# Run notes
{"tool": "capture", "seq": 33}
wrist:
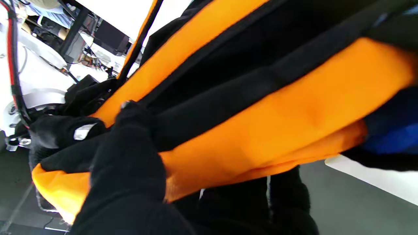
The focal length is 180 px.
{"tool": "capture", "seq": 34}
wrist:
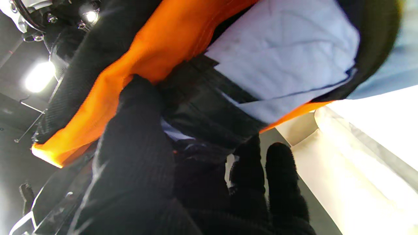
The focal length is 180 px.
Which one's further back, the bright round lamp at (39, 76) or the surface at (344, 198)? the bright round lamp at (39, 76)
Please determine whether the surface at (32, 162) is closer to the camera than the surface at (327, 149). no
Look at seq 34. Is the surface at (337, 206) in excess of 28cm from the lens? yes
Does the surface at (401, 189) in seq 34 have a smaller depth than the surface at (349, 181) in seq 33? yes
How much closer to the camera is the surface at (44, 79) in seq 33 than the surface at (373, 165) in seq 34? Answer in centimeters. 24.5cm
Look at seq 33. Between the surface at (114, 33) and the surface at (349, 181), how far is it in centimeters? 126.3cm
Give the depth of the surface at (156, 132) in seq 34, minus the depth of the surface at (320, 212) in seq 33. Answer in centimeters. -41.6cm
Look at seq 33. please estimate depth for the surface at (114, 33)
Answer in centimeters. 101.9cm
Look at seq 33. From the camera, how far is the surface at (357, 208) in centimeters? 45.2cm
